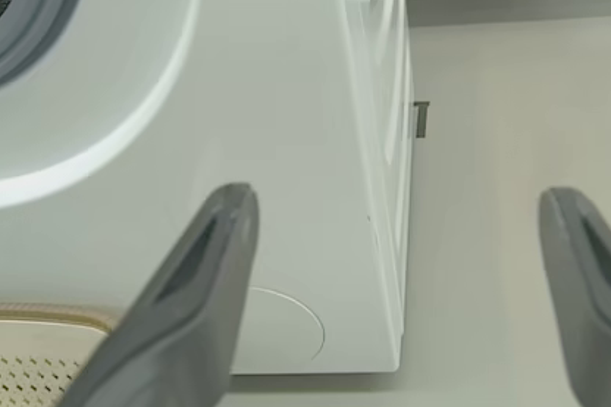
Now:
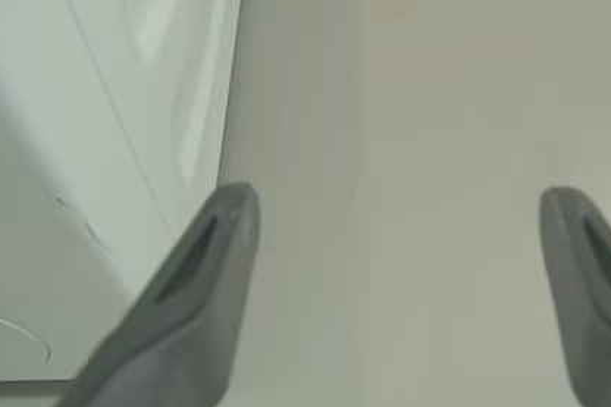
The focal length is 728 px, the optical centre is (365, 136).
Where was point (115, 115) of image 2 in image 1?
[382, 188]
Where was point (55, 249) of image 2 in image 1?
[356, 254]
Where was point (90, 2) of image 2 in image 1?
[377, 126]
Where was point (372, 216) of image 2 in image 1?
[514, 289]
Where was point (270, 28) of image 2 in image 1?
[432, 172]
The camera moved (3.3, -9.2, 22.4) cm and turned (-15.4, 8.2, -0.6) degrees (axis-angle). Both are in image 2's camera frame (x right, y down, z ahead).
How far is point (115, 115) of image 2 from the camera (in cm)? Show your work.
Same point in image 1: (382, 188)
Lens distortion: small
Without the rotation = (382, 188) rotated by (15.4, -8.2, 0.6) degrees = (277, -11)
Disparity in x = 277 - 115 = 162 px
Pixels from centre = 277 - 365 = -88 px
Depth = (focal length × move right - pixels from centre × move ahead) / disparity = (728 × 3.3 - (-88) × 22.4) / 162 = (2402.4 - (-1971.2)) / 162 = 4373.6 / 162 = 27.0 cm
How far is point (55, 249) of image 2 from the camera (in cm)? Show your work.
Same point in image 1: (356, 254)
Lens distortion: small
Without the rotation = (356, 254) rotated by (15.4, -8.2, 0.6) degrees = (250, 56)
Disparity in x = 250 - 55 = 195 px
Pixels from centre = 250 - 365 = -115 px
Depth = (focal length × move right - pixels from centre × move ahead) / disparity = (728 × 3.3 - (-115) × 22.4) / 195 = (2402.4 - (-2576)) / 195 = 4978.4 / 195 = 25.5 cm
